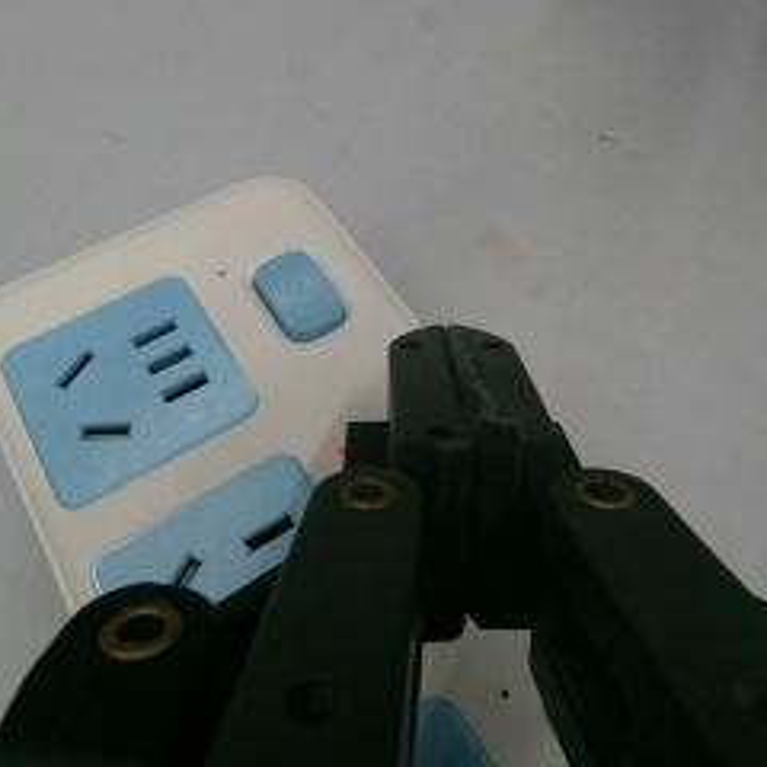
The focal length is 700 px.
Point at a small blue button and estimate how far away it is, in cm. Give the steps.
Location: (298, 295)
Edges: (271, 313), (328, 278)
Size in the image = √((328 − 271)² + (313 − 278)²) = 67 px
True size ≈ 1.2 cm
Depth = focal length × true size ÷ size in the image = 700 × 1.2 ÷ 67 = 12.5 cm
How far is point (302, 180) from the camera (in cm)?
17.2
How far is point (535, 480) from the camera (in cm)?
8.0
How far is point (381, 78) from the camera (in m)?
0.19
